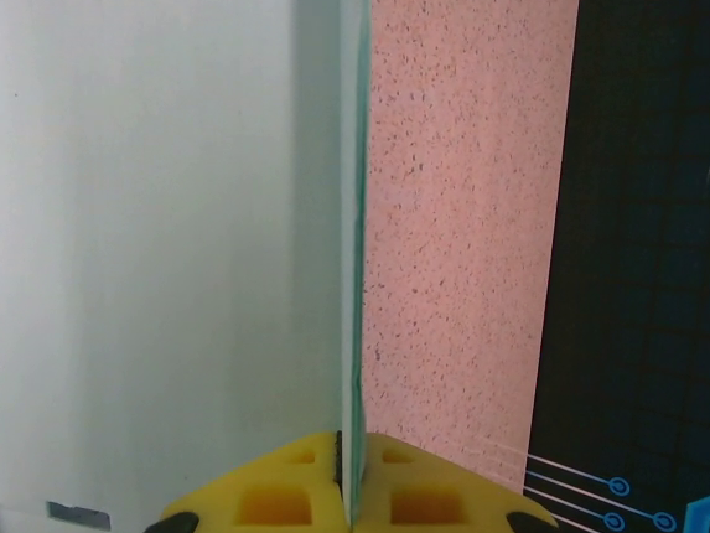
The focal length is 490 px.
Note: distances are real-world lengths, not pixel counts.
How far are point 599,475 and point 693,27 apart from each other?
406mm

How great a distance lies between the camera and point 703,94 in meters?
0.406

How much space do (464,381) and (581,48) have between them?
0.331 metres

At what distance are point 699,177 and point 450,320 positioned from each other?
0.858 ft

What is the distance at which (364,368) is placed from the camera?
0.842 feet

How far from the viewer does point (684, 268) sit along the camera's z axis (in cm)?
41.9

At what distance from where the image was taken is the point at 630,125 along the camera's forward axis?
0.438 m

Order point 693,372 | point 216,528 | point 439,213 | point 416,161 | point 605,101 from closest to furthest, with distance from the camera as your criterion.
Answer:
point 216,528 < point 416,161 < point 439,213 < point 693,372 < point 605,101

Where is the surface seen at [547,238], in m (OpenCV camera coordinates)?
(0.183, -0.026, 0.466)

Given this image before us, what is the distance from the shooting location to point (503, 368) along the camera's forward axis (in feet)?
1.376

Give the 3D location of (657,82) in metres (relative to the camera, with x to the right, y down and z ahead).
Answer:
(0.261, -0.159, 0.424)

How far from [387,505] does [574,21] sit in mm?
509

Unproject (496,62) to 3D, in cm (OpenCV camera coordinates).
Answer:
(9.7, -14.0, 33.8)

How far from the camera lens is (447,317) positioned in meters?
0.327

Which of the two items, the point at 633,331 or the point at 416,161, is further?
the point at 633,331

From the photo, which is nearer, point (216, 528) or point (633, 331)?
point (216, 528)

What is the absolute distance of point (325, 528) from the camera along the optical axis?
0.058 m

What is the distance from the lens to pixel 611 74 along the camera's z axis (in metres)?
0.445

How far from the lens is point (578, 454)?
1.571 ft

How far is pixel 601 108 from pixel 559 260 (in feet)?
0.475

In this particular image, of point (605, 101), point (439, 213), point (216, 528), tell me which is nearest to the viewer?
point (216, 528)

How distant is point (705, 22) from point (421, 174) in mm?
311
